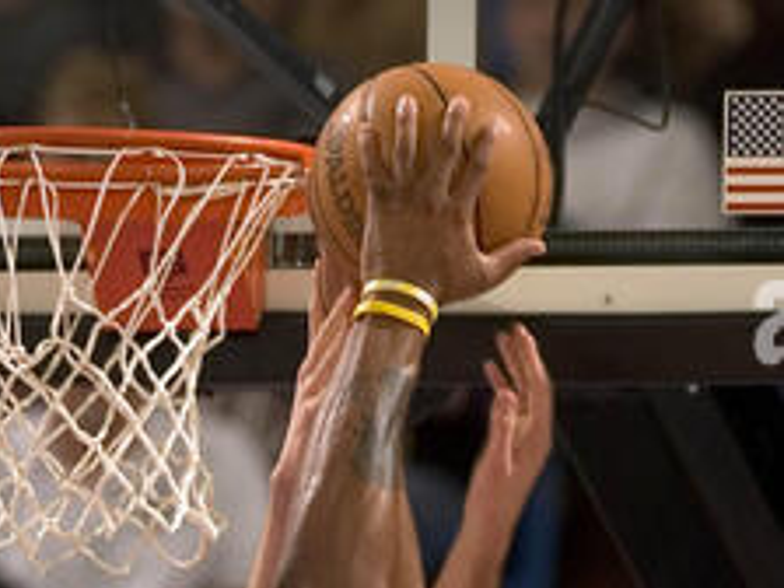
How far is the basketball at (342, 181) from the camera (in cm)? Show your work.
Endpoints: (309, 173), (554, 175)
Actual span: about 34.2 cm
Span in pixels = sqrt((554 - 309)^2 + (175 - 173)^2) = 245 px
Focal length: about 6920 px
Depth = focal length * actual span / span in pixels = 6920 * 34.2 / 245 = 966.0 cm
